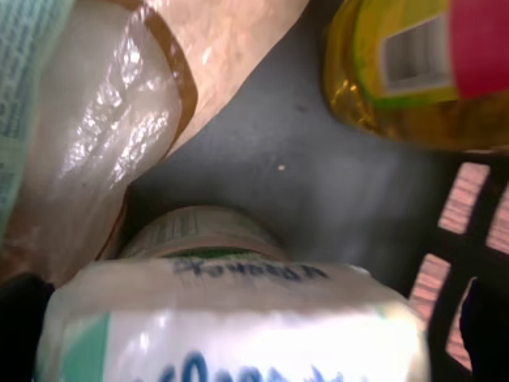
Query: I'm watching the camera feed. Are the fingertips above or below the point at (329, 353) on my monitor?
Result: Above.
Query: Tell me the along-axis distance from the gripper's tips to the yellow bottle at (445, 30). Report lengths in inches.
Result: 1.0 inches.
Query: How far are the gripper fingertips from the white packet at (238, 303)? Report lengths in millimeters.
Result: 42 millimeters.
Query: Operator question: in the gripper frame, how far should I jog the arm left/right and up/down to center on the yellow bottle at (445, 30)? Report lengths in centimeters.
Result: Right by 4.4 centimeters, up by 5.5 centimeters.
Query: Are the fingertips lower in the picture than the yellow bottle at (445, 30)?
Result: Yes.
